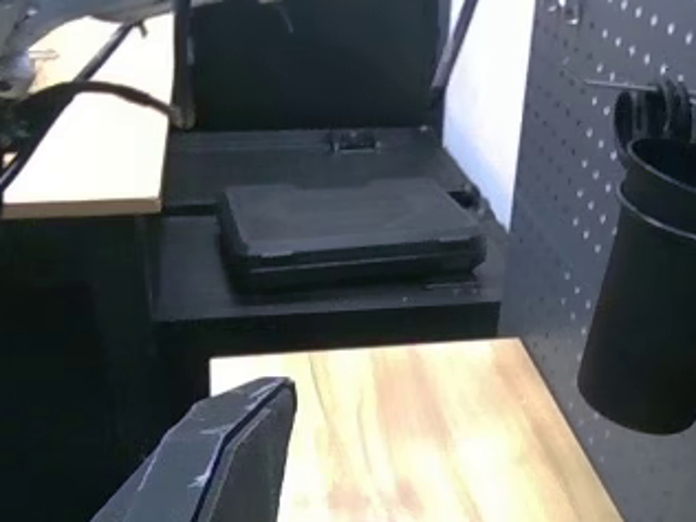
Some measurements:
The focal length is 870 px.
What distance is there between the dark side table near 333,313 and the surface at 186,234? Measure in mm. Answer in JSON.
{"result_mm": 295}
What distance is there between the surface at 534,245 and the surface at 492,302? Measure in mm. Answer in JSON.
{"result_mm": 342}
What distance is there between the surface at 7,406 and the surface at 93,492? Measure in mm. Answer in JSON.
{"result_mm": 154}
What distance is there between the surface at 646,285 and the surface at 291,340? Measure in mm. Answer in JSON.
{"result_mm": 767}
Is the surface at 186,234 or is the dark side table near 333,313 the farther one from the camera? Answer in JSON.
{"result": "surface at 186,234"}
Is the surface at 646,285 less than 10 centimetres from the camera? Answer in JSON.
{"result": false}
